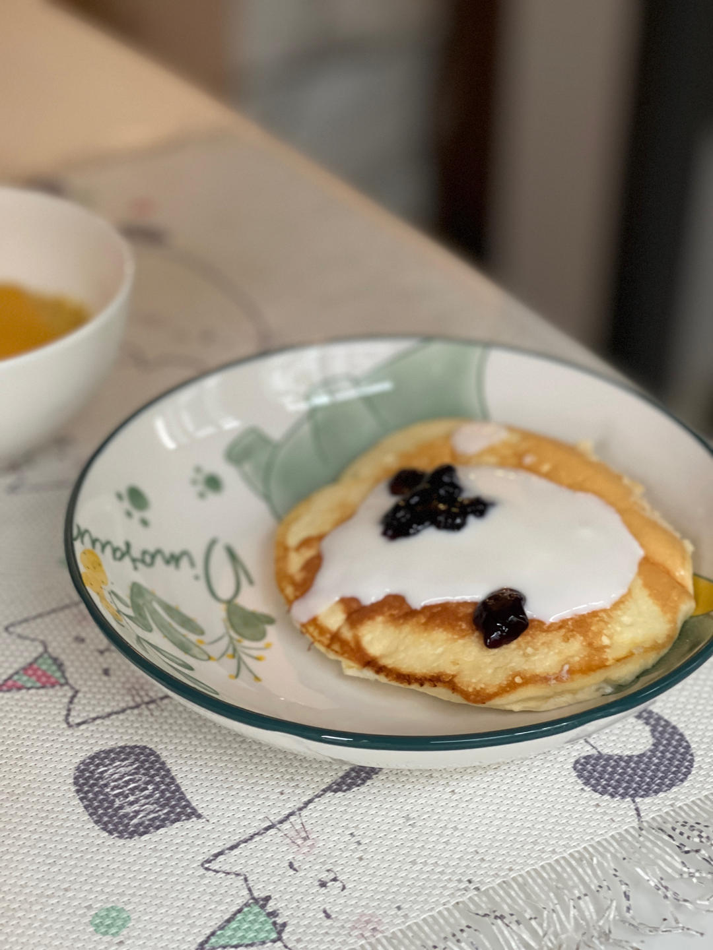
Q: How far are the souffle pancake near [484, 567] and the blueberry jam dollop near [429, 503] from each other? [cm] Leave out the unit.
A: 3.0
Q: How far are the spot at pixel [410, 272] and the white cream glaze drip near [485, 551] from each other? [cm] Leave out the unit.
A: 23.8
Q: How far are the spot at pixel [327, 275] and the spot at pixel [502, 709] from each other? [cm] Leave out the unit.
A: 28.5
Q: Which object has the greater depth, the spot at pixel [410, 272] or the blueberry jam dollop near [429, 503]?
A: spot at pixel [410, 272]
Q: Would the spot at pixel [502, 709] be farther from the viewpoint than the spot at pixel [327, 275]?
A: Nope
